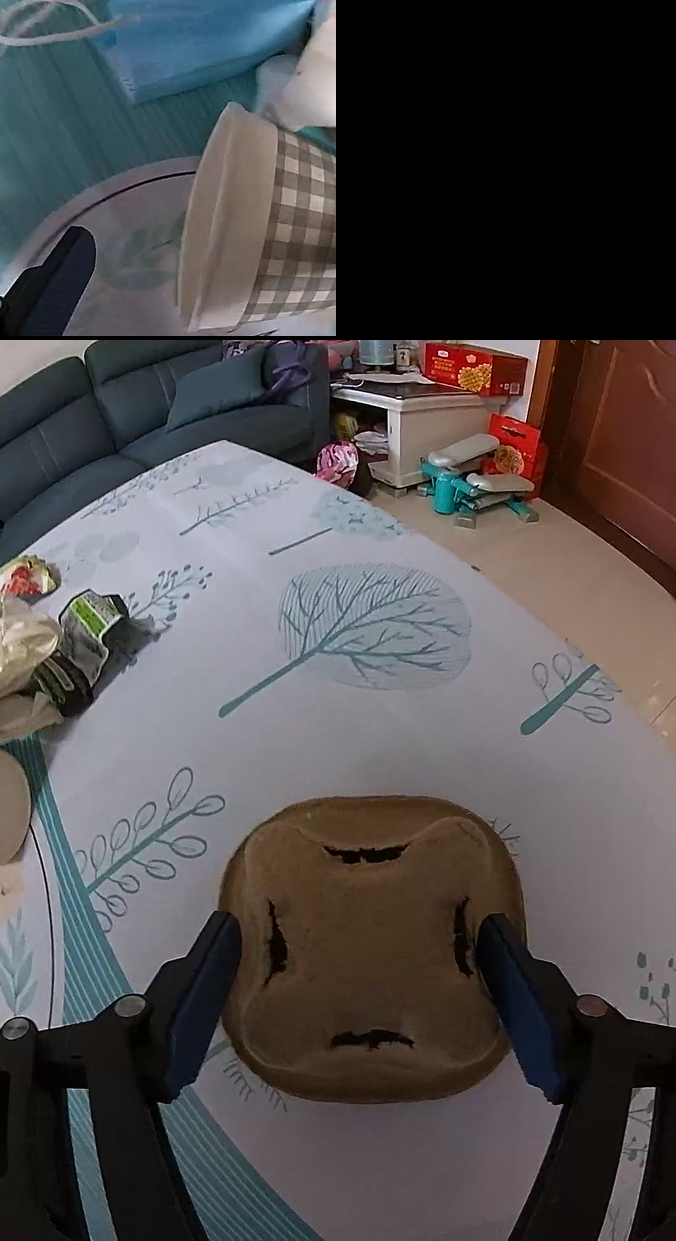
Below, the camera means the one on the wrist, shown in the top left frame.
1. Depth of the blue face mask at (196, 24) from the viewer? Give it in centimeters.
14.2 centimeters.
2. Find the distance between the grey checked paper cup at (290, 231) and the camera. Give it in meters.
0.114 meters.
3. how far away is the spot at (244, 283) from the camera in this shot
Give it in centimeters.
11.4 centimeters.
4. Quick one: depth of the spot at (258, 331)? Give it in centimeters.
16.9 centimeters.
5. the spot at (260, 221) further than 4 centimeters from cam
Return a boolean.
True
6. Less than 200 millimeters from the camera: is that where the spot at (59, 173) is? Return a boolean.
True
